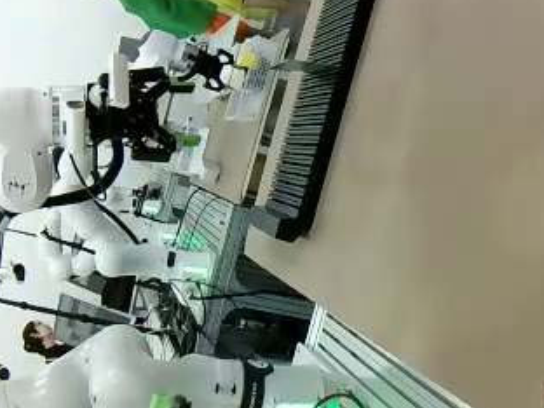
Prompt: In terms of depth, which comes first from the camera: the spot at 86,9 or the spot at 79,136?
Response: Comparing the spot at 86,9 with the spot at 79,136, the nearer to the camera is the spot at 79,136.

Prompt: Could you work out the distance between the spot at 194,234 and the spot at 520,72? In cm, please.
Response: The real-world distance between the spot at 194,234 and the spot at 520,72 is approximately 213.8 cm.

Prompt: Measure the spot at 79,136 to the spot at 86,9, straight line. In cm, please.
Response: Straight-line distance, the spot at 79,136 to the spot at 86,9: 456.0 cm.

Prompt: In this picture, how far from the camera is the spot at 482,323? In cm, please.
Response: The range from the camera to the spot at 482,323 is 48.2 cm.

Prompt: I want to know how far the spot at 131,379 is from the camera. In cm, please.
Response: The spot at 131,379 is at a depth of 93.1 cm.

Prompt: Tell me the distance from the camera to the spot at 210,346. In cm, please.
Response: The range from the camera to the spot at 210,346 is 210.0 cm.

